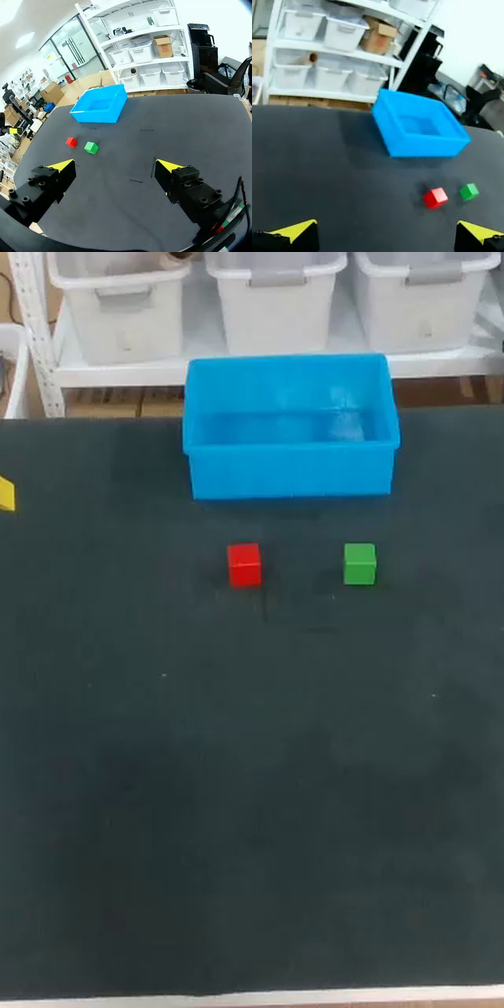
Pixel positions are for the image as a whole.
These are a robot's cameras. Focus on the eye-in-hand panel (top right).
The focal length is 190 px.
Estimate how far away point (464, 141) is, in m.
0.464
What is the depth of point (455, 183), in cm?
44.4
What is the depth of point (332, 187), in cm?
30.5
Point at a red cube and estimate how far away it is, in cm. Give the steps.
Position in the image: (435, 196)
Endpoints: (424, 203), (445, 192)
Size in pixels = √((445 - 424)² + (203 - 192)²) = 24 px
True size ≈ 4.6 cm
Distance from the camera = focal length · true size / size in pixels = 190 · 4.6 / 24 = 36.4 cm
